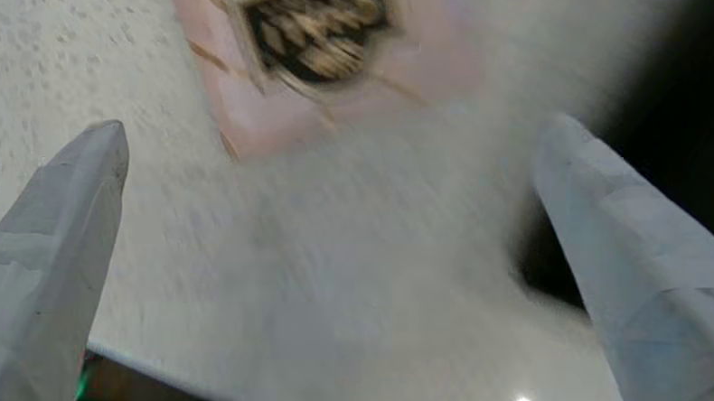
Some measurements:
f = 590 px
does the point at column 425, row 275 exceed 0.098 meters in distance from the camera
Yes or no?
Yes.
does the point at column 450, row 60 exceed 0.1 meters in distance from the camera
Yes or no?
Yes.
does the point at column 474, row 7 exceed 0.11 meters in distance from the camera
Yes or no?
Yes.
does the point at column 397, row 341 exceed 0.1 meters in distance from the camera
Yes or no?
Yes.
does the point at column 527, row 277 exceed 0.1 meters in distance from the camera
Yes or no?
Yes.
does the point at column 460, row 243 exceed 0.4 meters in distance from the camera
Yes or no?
No.
